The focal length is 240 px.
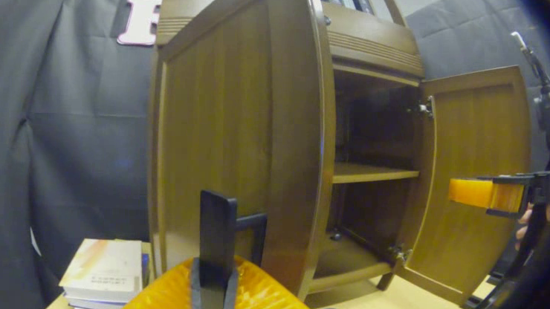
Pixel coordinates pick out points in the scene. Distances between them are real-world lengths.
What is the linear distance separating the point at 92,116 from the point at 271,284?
3.038 feet

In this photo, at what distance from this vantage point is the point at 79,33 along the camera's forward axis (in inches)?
24.86

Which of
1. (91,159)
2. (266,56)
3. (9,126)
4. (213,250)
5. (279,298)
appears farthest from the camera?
(91,159)

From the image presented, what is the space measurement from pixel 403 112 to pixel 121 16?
1175 mm

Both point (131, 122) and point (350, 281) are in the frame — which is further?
point (131, 122)

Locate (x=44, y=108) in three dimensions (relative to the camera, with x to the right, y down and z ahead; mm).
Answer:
(-852, -201, 566)

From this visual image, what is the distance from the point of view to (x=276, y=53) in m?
0.137

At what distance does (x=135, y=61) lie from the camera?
0.779 meters

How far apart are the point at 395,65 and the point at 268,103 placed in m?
0.451

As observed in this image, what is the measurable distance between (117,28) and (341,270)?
1.308 metres

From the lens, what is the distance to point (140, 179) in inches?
30.79

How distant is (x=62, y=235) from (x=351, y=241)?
3.561 ft

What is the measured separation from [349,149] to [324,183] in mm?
752

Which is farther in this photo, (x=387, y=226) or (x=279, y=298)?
(x=387, y=226)

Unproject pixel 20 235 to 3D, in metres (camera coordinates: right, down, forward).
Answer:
(-0.823, 0.350, 0.402)

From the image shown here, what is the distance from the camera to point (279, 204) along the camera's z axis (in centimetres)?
13.8

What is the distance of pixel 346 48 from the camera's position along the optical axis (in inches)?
16.17

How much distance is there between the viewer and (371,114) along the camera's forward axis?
0.699m

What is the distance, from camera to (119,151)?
0.743 metres

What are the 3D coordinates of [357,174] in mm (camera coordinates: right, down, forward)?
(170, 47, 467)

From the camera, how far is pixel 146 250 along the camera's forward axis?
0.567 m

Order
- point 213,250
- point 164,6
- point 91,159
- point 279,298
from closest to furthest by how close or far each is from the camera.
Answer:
point 279,298 → point 213,250 → point 164,6 → point 91,159

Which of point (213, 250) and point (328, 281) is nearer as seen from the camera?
point (213, 250)
